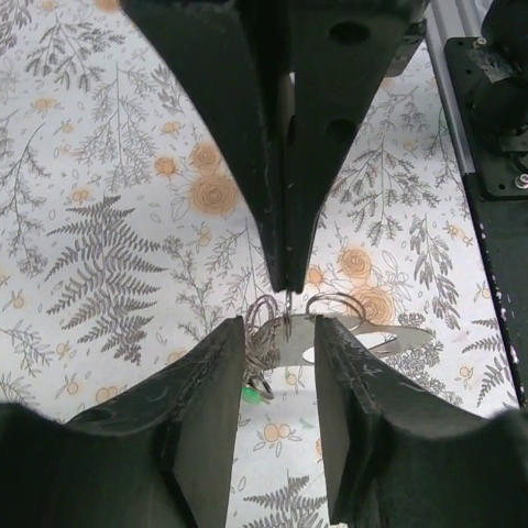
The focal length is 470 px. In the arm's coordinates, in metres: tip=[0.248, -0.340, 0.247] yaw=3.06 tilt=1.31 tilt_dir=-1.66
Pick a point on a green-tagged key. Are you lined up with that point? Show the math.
Green-tagged key: at (254, 394)
Spot straight below the gripper: (272, 423)
Error right in the picture ≈ -0.014 m
Error up in the picture ≈ 0.021 m
Picture right, in the arm's axes = (cos(yaw), sin(yaw)) = (cos(3.06), sin(3.06)) = (-0.997, 0.082)
Picture up, in the arm's axes = (-sin(yaw), cos(yaw)) = (-0.082, -0.997)
Move = error right * picture right + error up * picture up = -0.014 * (-0.997, 0.082) + 0.021 * (-0.082, -0.997) = (0.012, -0.022) m
New position = tip + move = (0.248, -0.340) + (0.012, -0.022) = (0.260, -0.362) m
Length of the move = sqrt(0.012^2 + (-0.022)^2) = 0.025 m
Lined up (within 0.02 m)? 0.025 >= 0.02, so no
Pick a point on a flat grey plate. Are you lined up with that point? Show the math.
Flat grey plate: at (397, 336)
Spot straight below the gripper: (272, 423)
Error right in the picture ≈ 0.103 m
Error up in the picture ≈ 0.069 m
Picture right, in the arm's axes = (cos(yaw), sin(yaw)) = (cos(3.06), sin(3.06)) = (-0.997, 0.082)
Picture up, in the arm's axes = (-sin(yaw), cos(yaw)) = (-0.082, -0.997)
Move = error right * picture right + error up * picture up = 0.103 * (-0.997, 0.082) + 0.069 * (-0.082, -0.997) = (-0.108, -0.060) m
New position = tip + move = (0.248, -0.340) + (-0.108, -0.060) = (0.140, -0.400) m
Length of the move = sqrt((-0.108)^2 + (-0.060)^2) = 0.124 m
Lined up (within 0.02 m)? 0.124 >= 0.02, so no
